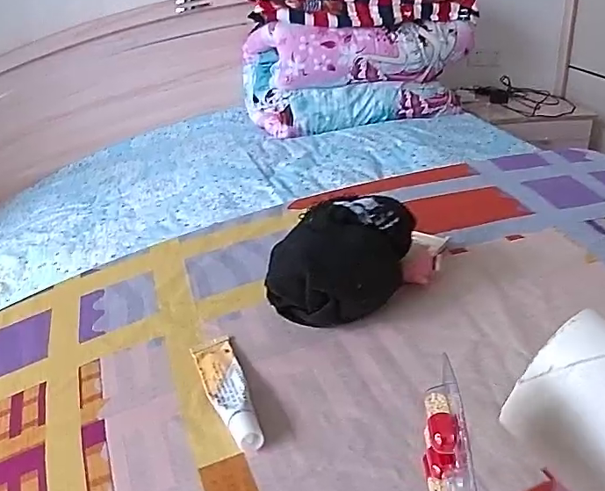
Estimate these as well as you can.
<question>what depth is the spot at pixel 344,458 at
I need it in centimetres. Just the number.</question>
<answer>24.3</answer>
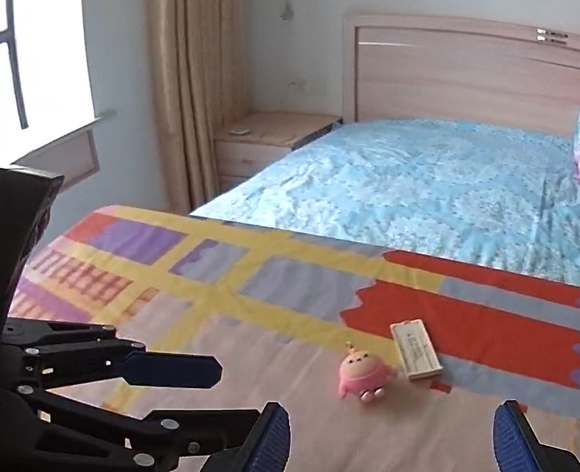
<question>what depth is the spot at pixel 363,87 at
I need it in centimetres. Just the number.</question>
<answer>193.2</answer>
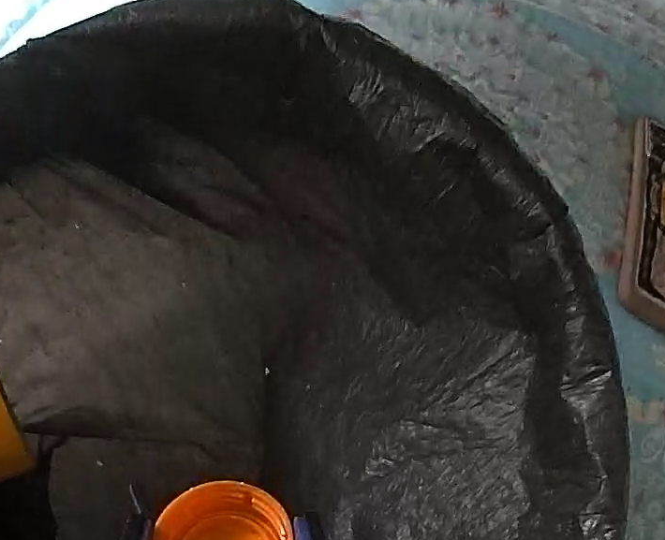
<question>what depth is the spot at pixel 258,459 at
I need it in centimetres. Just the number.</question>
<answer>20.2</answer>
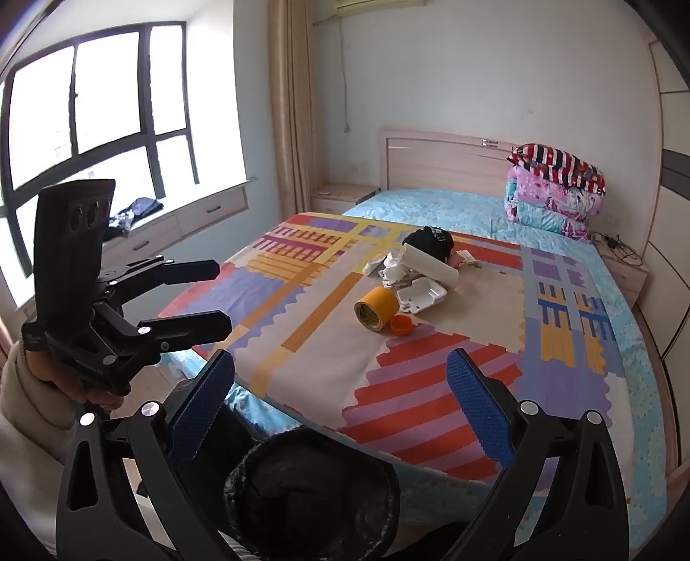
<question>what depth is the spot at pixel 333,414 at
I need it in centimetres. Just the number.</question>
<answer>26.4</answer>
